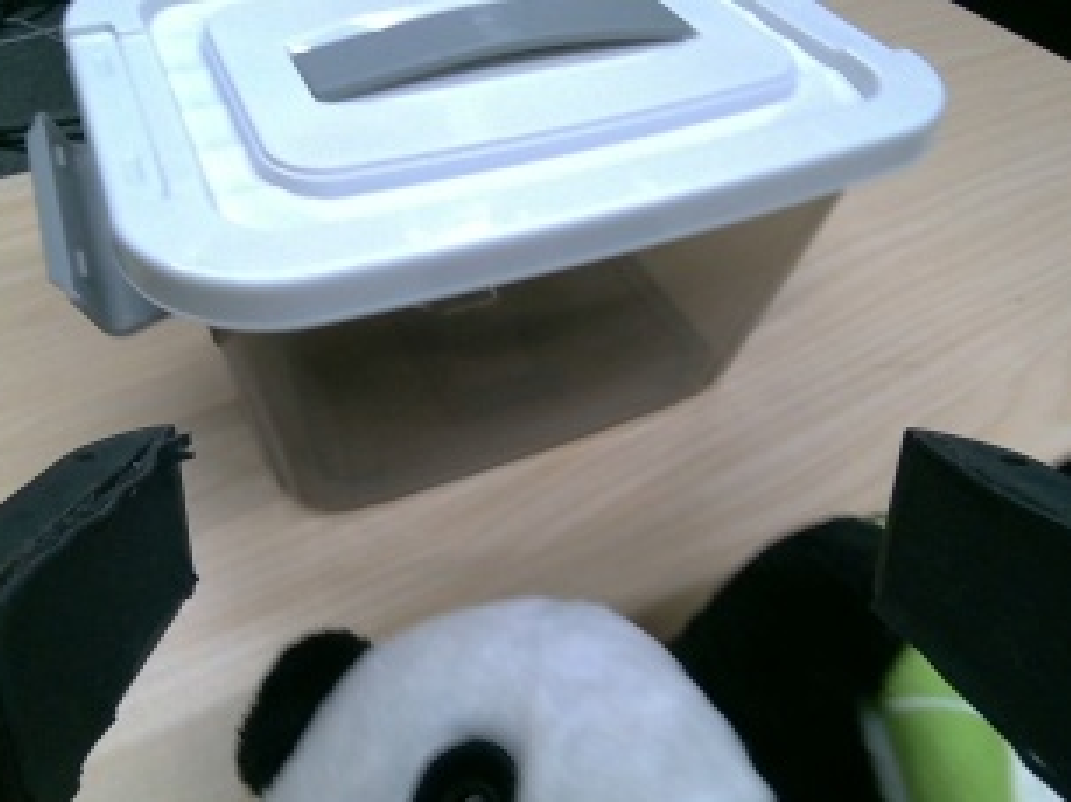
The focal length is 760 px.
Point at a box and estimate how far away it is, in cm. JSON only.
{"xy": [474, 201], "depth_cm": 17.9}
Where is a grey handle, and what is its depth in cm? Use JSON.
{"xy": [442, 43], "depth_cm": 21.9}
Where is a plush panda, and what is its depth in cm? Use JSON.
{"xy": [523, 726], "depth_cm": 13.8}
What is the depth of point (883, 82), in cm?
22.0
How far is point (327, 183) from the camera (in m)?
0.18
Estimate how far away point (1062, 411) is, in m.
0.33
